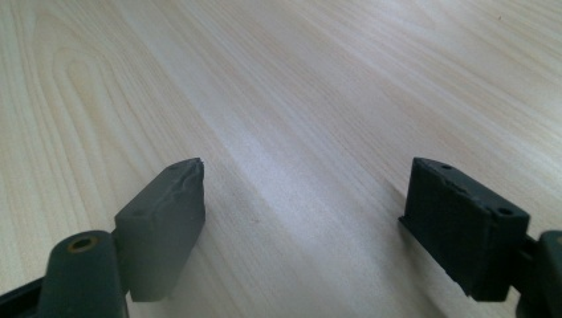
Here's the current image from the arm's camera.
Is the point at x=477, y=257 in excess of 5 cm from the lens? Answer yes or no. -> yes
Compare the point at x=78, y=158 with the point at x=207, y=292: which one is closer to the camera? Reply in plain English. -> The point at x=207, y=292 is closer.
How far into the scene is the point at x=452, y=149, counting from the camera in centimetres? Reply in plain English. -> It's 12.1 cm away.
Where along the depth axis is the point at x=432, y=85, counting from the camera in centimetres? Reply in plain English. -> 13.8 cm or so.
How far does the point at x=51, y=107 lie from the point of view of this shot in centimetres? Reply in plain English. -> Roughly 13.3 cm from the viewpoint.
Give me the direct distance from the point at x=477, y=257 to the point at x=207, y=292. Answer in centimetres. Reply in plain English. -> Best guess: 7.8 cm.
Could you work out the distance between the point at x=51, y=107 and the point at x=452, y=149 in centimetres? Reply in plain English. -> That's roughly 18.1 cm.
